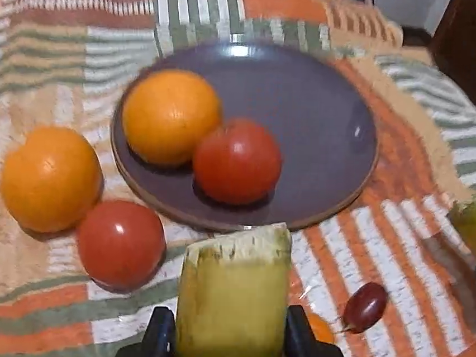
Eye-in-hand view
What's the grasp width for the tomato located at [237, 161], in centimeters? 5.0cm
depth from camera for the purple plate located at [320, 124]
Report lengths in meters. 0.246m
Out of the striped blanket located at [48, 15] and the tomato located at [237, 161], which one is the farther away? The striped blanket
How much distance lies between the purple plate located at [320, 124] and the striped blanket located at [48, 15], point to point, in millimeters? 309mm
